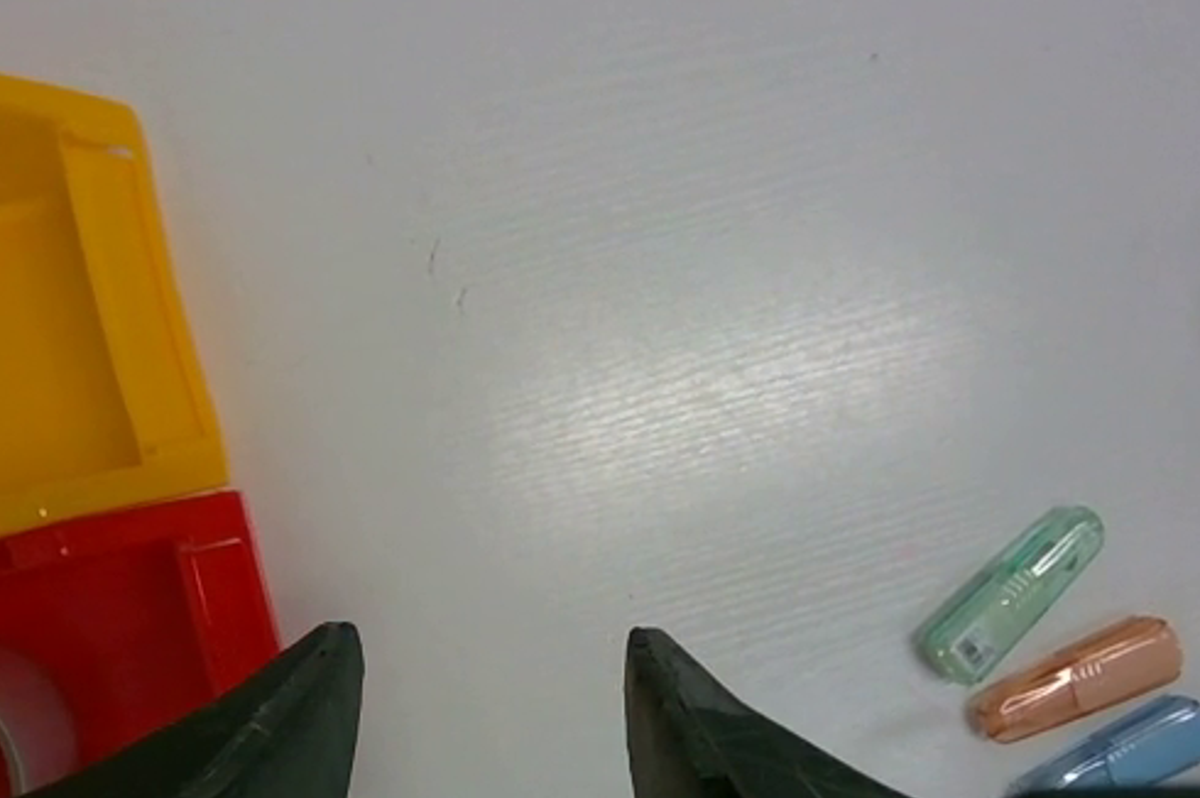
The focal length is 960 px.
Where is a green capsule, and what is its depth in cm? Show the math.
Location: (1005, 598)
Opposite edges: (936, 669), (1094, 511)
Span in pixels = √((1094 − 936)² + (669 − 511)²) = 223 px
Actual span ≈ 8.7 cm
Distance from the camera = focal length × actual span / span in pixels = 960 × 8.7 / 223 = 37.5 cm
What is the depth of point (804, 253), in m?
0.347
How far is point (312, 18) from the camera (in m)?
0.320
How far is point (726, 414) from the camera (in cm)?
34.7
